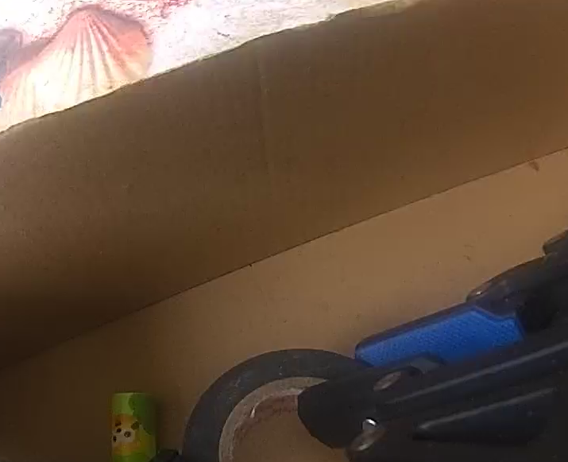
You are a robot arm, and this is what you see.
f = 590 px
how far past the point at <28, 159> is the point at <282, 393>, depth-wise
0.024m
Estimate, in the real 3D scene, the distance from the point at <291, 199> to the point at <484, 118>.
0.077m
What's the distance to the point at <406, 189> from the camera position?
0.232m
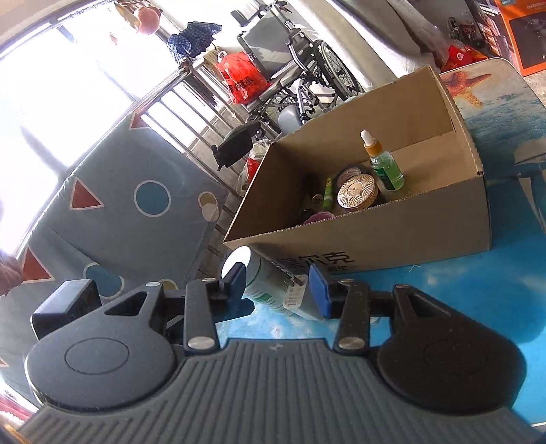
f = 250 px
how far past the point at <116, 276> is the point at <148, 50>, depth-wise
0.620m
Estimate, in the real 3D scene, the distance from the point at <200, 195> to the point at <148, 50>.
1.437m
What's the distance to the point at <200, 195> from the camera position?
1.562m
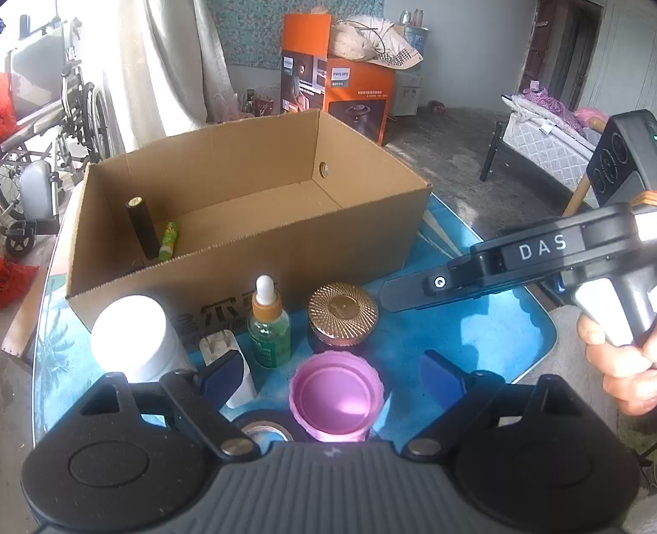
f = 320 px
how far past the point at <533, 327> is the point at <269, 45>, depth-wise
1.299m
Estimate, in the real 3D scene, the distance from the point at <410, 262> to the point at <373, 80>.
1.348m
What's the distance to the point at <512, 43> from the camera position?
2.305m
